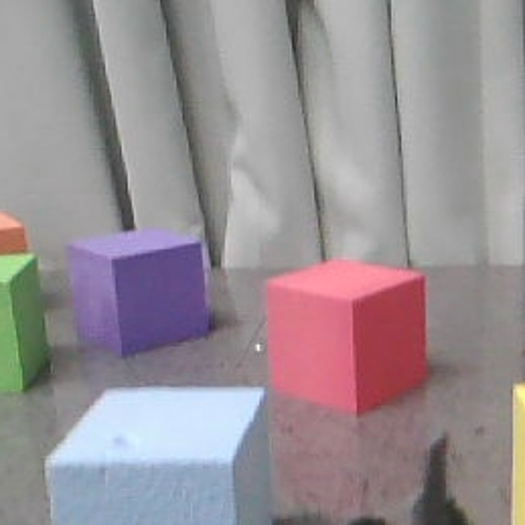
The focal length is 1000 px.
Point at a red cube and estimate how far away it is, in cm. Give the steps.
Location: (345, 321)
Opposite edges: (269, 338), (425, 334)
Size in the image = √((425 - 269)² + (338 - 334)²) = 156 px
Actual size ≈ 8.2 cm
Depth = focal length · actual size / size in the image = 1000 · 8.2 / 156 = 52.6 cm
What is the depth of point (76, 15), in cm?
75.5
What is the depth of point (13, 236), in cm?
65.3
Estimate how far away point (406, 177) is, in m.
0.774
